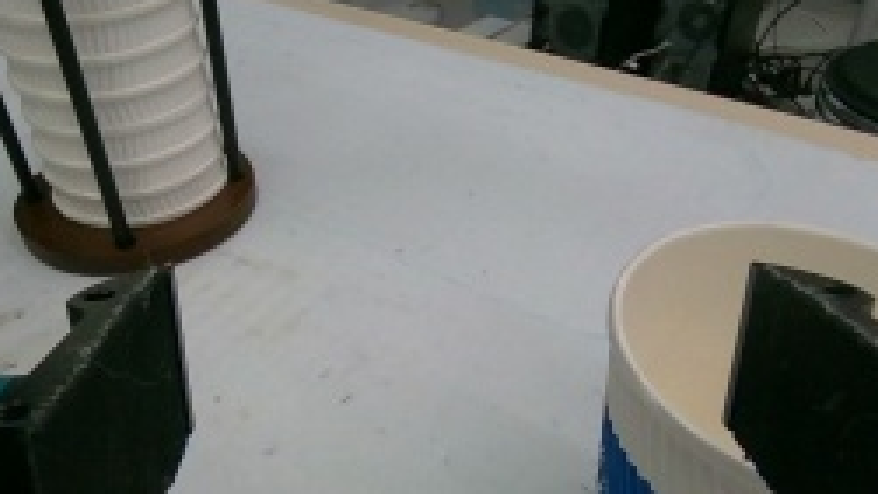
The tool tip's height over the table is 10.6 cm.
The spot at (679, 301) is 7.8 cm above the table.
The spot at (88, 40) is 8.9 cm above the table.
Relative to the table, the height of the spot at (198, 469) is 0.0 cm.
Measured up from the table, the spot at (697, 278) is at 8.1 cm.
